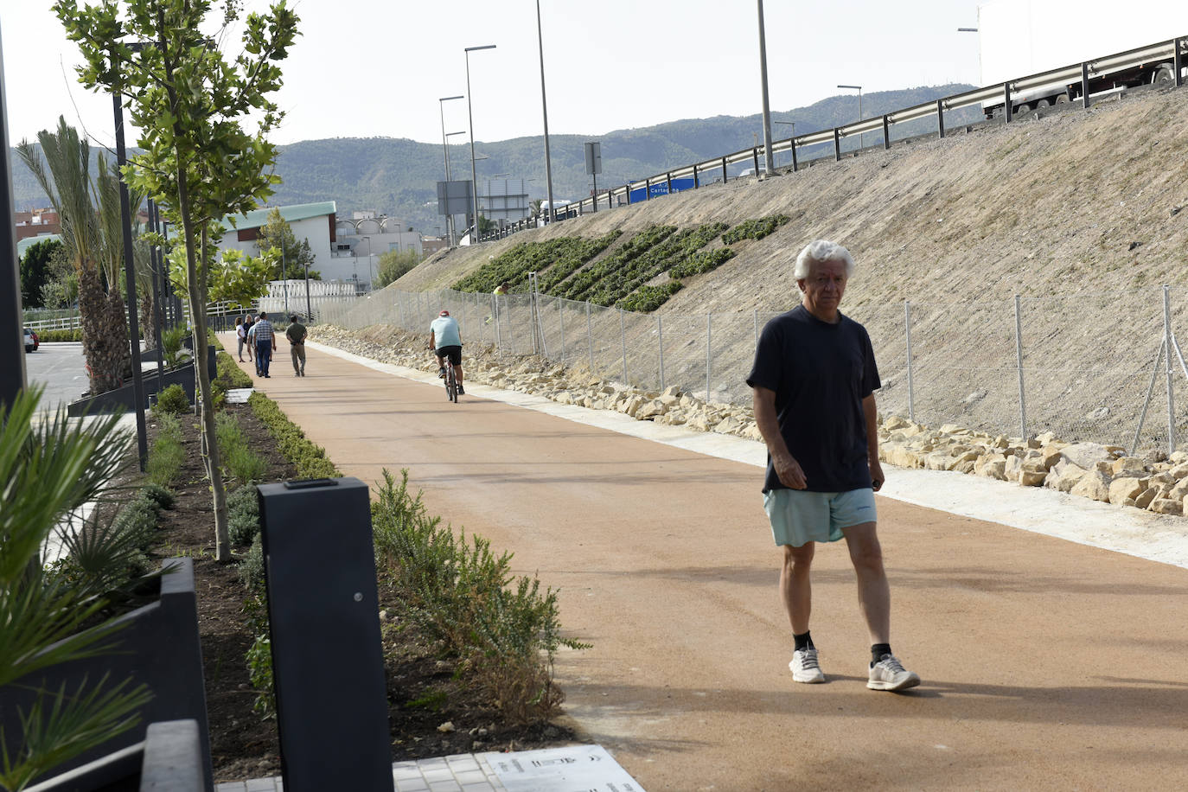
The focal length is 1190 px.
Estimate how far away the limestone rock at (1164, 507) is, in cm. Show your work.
Opposite edges: (1149, 505), (1183, 509)
Physical span ≈ 26.2 cm
Apparent span = √((1183 − 1149)² + (509 − 505)²) = 34 px
Depth = focal length × physical span ÷ apparent span = 1190 × 26.2 ÷ 34 = 917.0 cm
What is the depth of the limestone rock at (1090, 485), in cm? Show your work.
Opposite edges: (1070, 490), (1108, 499)
Physical span ≈ 33.6 cm
Apparent span = √((1108 − 1070)² + (499 − 490)²) = 39 px
Depth = focal length × physical span ÷ apparent span = 1190 × 33.6 ÷ 39 = 1025.2 cm
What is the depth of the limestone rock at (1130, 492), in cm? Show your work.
Opposite edges: (1109, 487), (1147, 487)
Physical span ≈ 31.5 cm
Apparent span = 1147 − 1109 = 38 px
Depth = focal length × physical span ÷ apparent span = 1190 × 31.5 ÷ 38 = 986.4 cm
